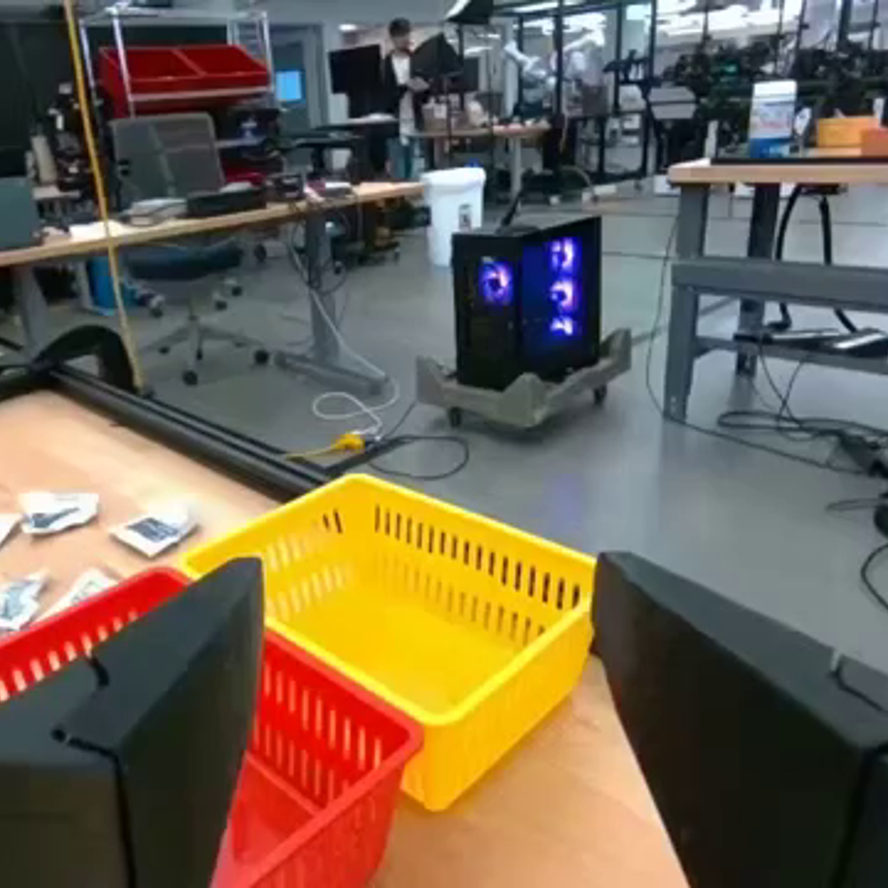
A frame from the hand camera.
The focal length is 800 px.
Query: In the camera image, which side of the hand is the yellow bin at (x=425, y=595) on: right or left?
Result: Right.
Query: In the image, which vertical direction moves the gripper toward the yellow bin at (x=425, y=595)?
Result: Down.
